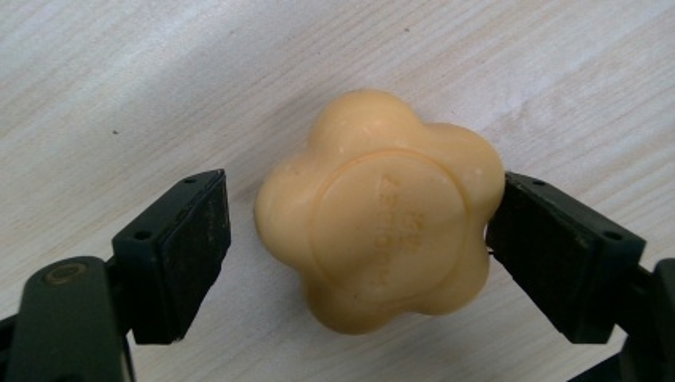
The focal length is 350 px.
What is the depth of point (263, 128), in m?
0.111
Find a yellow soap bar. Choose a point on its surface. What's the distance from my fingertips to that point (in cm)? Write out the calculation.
Where the fingertips would meet: pixel (368, 197), depth ≈ 11.2 cm
Yellow soap bar: pixel (376, 206), depth ≈ 8.2 cm
Ahead = object depth − fingertip depth = 8.2 − 11.2 = -3.0 cm
Right of the fingertips ≈ -0.1 cm
Down from the fingertips ≈ 0.2 cm
Total distance = √(ahead² + right² + down²) = √((-3.0)² + (-0.1)² + 0.2²) = 3.0 cm
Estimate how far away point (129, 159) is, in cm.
11.1
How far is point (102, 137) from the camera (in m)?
0.109
